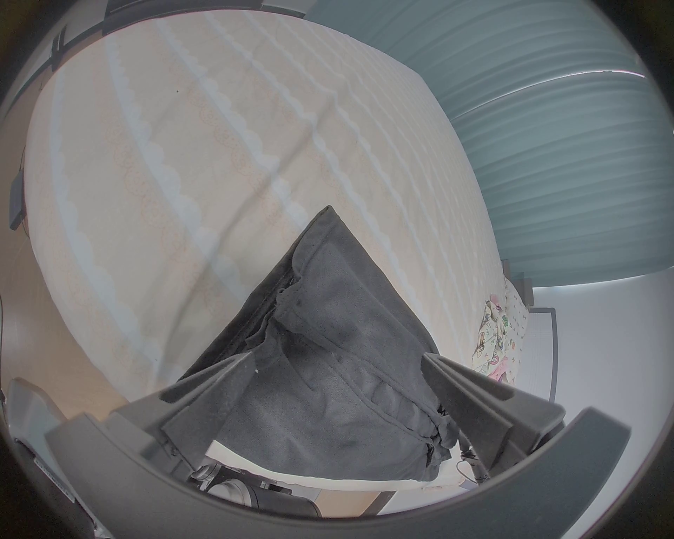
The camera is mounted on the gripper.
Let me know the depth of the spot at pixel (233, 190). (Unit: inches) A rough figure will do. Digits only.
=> 5
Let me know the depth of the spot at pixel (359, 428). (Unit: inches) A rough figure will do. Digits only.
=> 6
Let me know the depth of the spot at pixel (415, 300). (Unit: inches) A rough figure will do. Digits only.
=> 10
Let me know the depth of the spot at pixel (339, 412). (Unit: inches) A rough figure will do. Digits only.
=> 6
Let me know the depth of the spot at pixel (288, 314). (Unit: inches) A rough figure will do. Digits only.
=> 5
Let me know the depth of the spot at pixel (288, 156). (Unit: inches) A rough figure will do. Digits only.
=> 6
